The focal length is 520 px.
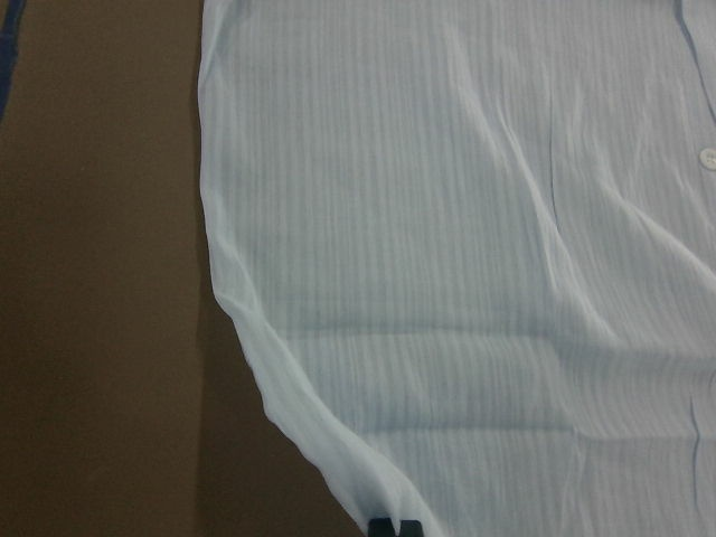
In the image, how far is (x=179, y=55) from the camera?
0.241 meters

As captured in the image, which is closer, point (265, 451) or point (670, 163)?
point (265, 451)

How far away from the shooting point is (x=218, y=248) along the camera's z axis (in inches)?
8.60

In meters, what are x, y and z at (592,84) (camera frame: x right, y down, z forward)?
(0.122, -0.097, 0.270)

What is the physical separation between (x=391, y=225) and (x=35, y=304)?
5.82 inches

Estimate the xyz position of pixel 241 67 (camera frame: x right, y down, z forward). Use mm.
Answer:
(-55, -95, 242)

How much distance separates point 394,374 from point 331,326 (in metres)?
0.033

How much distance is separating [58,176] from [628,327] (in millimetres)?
258

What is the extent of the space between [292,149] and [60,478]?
15.9 centimetres

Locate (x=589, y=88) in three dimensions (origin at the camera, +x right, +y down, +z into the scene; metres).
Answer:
(0.119, -0.095, 0.269)

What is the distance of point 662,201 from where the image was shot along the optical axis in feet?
0.847

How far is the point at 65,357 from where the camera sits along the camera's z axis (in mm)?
199

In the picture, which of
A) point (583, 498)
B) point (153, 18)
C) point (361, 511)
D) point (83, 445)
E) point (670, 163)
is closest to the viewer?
point (361, 511)

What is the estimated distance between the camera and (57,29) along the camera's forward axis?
0.771 ft

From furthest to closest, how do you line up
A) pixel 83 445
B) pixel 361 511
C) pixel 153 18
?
pixel 153 18 > pixel 83 445 > pixel 361 511

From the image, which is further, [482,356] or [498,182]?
[498,182]

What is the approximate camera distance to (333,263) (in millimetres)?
224

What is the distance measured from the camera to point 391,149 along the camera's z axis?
24.3cm

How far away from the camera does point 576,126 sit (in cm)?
26.2

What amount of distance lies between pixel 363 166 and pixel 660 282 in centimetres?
15.1

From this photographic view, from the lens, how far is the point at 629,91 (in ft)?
0.897

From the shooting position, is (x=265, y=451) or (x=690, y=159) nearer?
(x=265, y=451)

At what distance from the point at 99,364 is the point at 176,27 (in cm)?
15.8
